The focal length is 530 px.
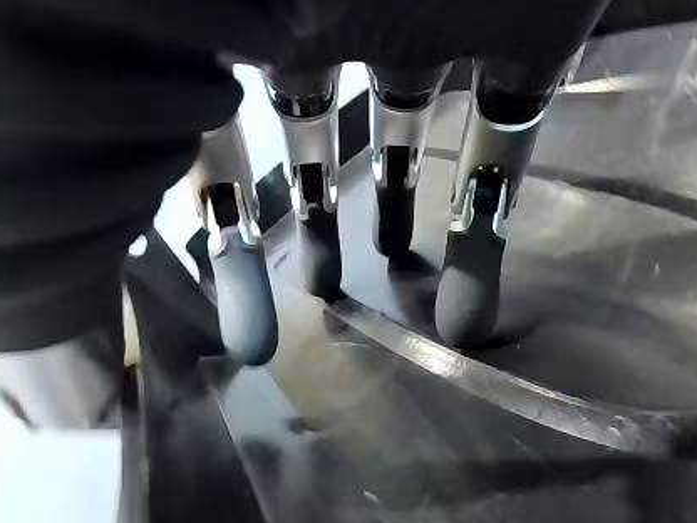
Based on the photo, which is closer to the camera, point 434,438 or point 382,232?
point 434,438

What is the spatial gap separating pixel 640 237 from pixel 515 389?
5.0 centimetres

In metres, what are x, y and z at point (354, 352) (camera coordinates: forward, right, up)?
(0.152, 0.002, -0.027)

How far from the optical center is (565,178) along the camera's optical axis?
0.156 metres

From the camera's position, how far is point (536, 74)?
0.090m

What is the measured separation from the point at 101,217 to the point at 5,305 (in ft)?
0.075

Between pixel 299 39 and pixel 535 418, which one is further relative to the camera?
pixel 535 418

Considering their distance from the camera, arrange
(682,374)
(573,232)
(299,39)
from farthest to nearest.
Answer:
(573,232), (682,374), (299,39)

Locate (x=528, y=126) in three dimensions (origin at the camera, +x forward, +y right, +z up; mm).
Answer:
(103, 34, 26)

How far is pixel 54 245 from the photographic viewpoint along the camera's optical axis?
0.069 meters

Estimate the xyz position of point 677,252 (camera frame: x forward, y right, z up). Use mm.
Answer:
(118, 74, 2)

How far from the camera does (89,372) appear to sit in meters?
0.099

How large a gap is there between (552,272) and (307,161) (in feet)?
0.222

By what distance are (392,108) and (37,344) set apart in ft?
0.285

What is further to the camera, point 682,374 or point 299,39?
point 682,374

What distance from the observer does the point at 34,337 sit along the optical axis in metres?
0.084

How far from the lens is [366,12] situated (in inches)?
2.72

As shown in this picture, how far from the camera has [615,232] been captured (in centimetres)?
13.1

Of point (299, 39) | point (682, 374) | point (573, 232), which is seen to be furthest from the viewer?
point (573, 232)

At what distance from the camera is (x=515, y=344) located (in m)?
0.120

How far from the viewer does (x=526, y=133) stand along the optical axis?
0.341 ft

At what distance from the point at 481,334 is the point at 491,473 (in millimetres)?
32
